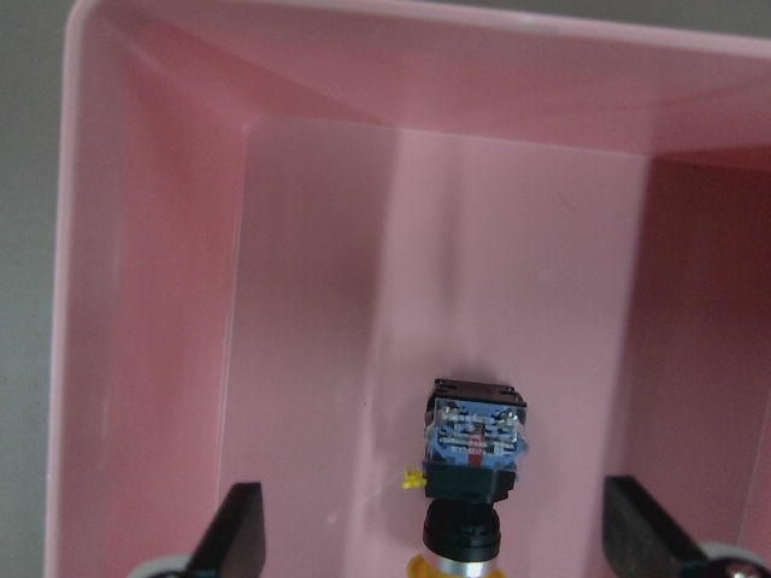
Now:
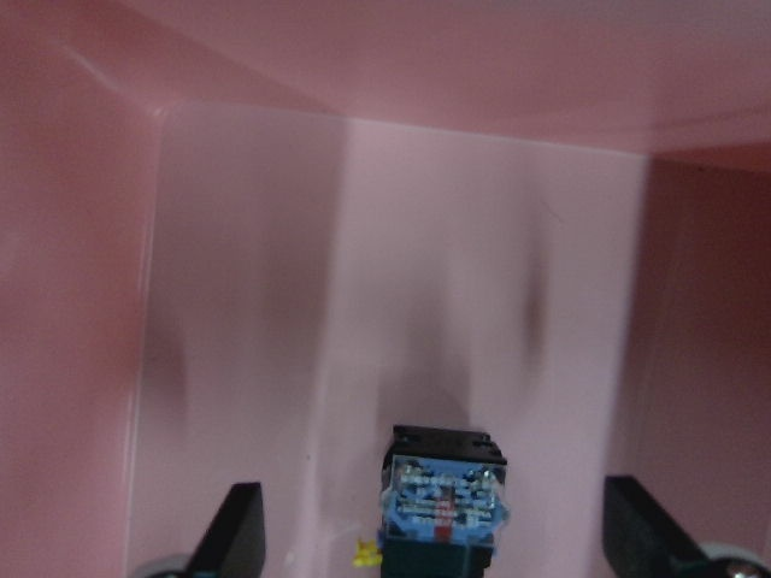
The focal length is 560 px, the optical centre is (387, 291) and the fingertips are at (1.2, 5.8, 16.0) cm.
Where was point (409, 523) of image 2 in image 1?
[448, 451]
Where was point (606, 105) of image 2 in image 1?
[609, 117]
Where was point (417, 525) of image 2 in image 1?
[454, 453]
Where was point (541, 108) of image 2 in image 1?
[556, 120]
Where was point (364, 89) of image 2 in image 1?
[412, 108]
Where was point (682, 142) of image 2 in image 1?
[678, 145]
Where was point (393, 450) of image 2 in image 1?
[435, 396]
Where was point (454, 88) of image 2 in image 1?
[485, 107]
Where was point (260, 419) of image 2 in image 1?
[325, 374]
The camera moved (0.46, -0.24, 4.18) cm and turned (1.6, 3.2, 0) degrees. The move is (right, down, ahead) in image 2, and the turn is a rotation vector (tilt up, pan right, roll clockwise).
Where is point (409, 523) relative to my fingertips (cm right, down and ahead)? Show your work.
Same point in image 1: (448, 451)
Lens distortion: small
Without the rotation = (448, 451) rotated by (-1.6, -3.2, 0) degrees = (417, 467)
Parallax in y = 467 - 523 = -56 px
Pixels from centre = 467 - 291 = 176 px
Depth = (focal length * move down - pixels from centre * move ahead) / parallax = (560 * (-0.24) - 176 * 4.18) / (-56) = (-134.4 - 735.68) / (-56) = -870.08 / (-56) = 15.5 cm
Right of the camera = (x - centre x) * depth / focal length = (409 - 387) * 15.5 / 560 = 0.6 cm
Down from the camera = (y - centre y) * depth / focal length = (523 - 291) * 15.5 / 560 = 6.4 cm
Offset = (right, down, depth) - fingertips = (0.6, 6.4, 15.5) - (1.2, 5.8, 16.0) = (-0.6, 0.6, -0.5) cm
Between the fingers? yes
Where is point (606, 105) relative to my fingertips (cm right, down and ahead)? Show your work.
Same point in image 1: (609, 117)
Lens distortion: small
Without the rotation = (609, 117) rotated by (-1.6, -3.2, 0) degrees = (572, 137)
Parallax in x = 572 - 606 = -34 px
Pixels from centre = 572 - 387 = 185 px
Depth = (focal length * move right - pixels from centre * move ahead) / parallax = (560 * 0.46 - 185 * 4.18) / (-34) = (257.6 - 773.3) / (-34) = -515.7 / (-34) = 15.2 cm
Right of the camera = (x - centre x) * depth / focal length = (606 - 387) * 15.2 / 560 = 5.9 cm
Down from the camera = (y - centre y) * depth / focal length = (105 - 291) * 15.2 / 560 = -5.0 cm
Offset = (right, down, depth) - fingertips = (5.9, -5.0, 15.2) - (1.2, 5.8, 16.0) = (4.7, -10.8, -0.8) cm
Between the fingers? no
